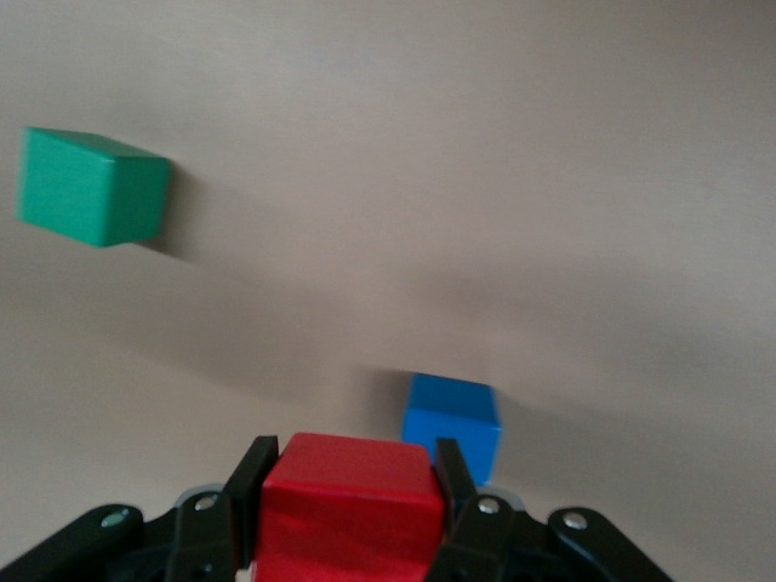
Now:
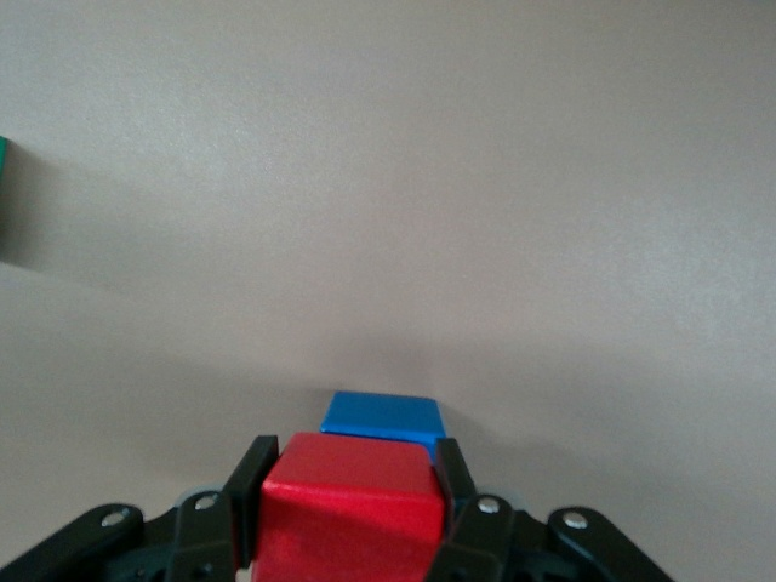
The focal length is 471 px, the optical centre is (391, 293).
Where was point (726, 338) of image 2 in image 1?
[744, 361]
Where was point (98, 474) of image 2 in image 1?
[233, 415]
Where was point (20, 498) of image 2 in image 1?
[179, 424]
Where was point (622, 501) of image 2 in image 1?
[633, 476]
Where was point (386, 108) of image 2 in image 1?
[473, 150]
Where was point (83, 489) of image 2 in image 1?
[221, 423]
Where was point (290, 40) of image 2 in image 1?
[396, 87]
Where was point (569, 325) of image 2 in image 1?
[608, 339]
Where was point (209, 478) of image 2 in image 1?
[313, 426]
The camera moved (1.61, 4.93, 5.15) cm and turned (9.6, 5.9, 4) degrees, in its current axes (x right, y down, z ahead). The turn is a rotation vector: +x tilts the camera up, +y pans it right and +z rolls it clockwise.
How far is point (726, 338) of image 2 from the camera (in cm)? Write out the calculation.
In image 1: (744, 361)
Lens distortion: small
Corrected for the turn = (744, 361) rotated by (-9.6, -5.9, -4) degrees = (690, 414)
Shift in y = 414 - 338 = 76 px
Pixels from centre = 414 - 293 = 121 px
Depth = (focal length × move down - pixels from centre × move ahead) / shift = (471 × 4.93 - 121 × 5.15) / 76 = (2322.03 - 623.15) / 76 = 1698.88 / 76 = 22.4 cm
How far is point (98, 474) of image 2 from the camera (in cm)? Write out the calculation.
In image 1: (233, 415)
Lens distortion: small
Corrected for the turn = (233, 415) rotated by (-9.6, -5.9, -4) degrees = (177, 525)
Shift in x = 177 - 98 = 79 px
Pixels from centre = 177 - 391 = -214 px
Depth = (focal length × move right - pixels from centre × move ahead) / shift = (471 × 1.61 - (-214) × 5.15) / 79 = (758.31 - (-1102.1)) / 79 = 1860.41 / 79 = 23.5 cm
